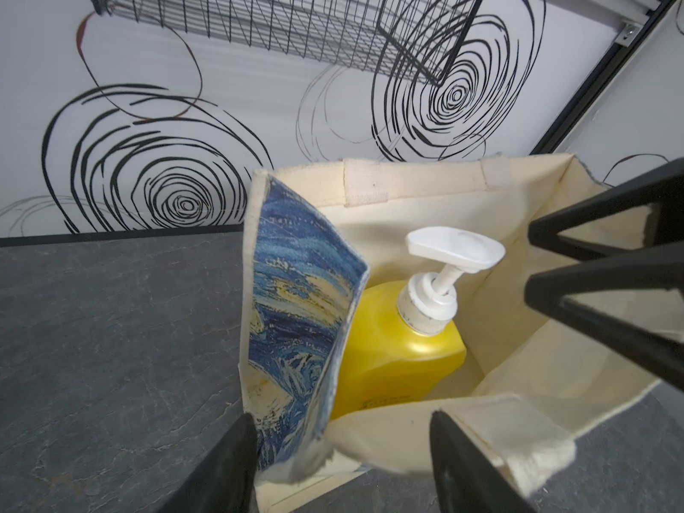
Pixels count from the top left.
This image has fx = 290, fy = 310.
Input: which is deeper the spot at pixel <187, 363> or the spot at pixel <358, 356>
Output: the spot at pixel <187, 363>
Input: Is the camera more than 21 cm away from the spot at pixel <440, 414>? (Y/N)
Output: N
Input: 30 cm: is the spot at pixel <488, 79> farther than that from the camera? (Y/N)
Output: Y
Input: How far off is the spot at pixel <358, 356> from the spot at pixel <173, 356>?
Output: 27.3 cm
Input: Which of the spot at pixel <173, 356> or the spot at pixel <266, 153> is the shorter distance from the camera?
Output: the spot at pixel <173, 356>
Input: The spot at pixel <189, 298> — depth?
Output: 39.9 cm
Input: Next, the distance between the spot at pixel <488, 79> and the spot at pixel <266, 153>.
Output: 41.2 cm
